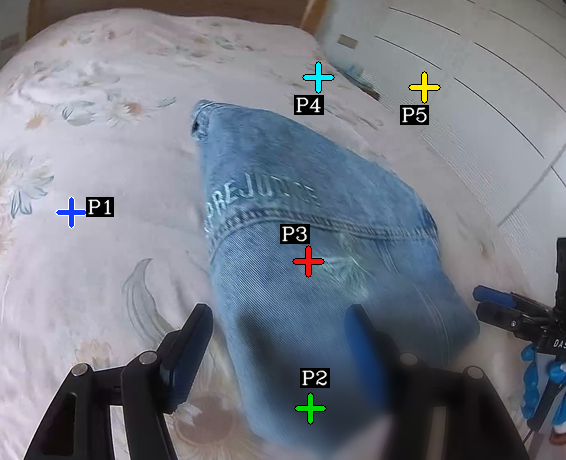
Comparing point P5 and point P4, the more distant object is point P5.
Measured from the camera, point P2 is 10.1 cm away.
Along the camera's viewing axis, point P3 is 15.7 cm out.
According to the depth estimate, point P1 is 18.2 cm from the camera.
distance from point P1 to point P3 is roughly 22.9 cm
